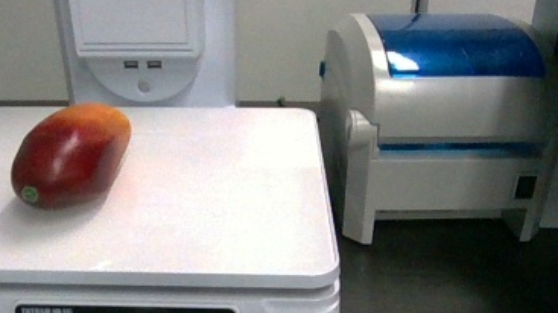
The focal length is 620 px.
Scanning this image right to left, as in Arabic, would you reach the blue lid after or before the centre?
before
If a spotlight sweeping sideways lit the fruit at column 72, row 154 first and then the blue lid, which way was it moving, left or right?
right
